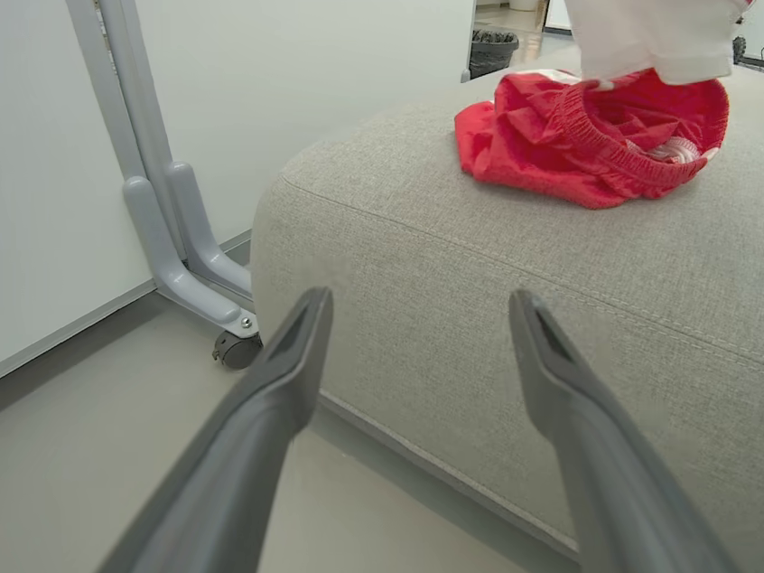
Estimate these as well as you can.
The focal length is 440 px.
Turn this photo 90° to the right: does the grey wheeled frame leg @ (x=152, y=233) end up above or below the seat @ (x=643, y=311)?
Answer:
Above
Which way should a virtual pan shift the view, left or right, so that the crumpled red garment @ (x=580, y=139) drifts toward the centre?
Answer:
Right
Listing them right to left as the camera sees them, which should I name first, the seat @ (x=643, y=311) or the grey wheeled frame leg @ (x=152, y=233)?
Answer:
The seat
If the camera focused exactly on the seat @ (x=643, y=311), would the grey wheeled frame leg @ (x=152, y=233) be blurred because it lies in front of the focus or behind the focus?
Answer:
Behind the focus
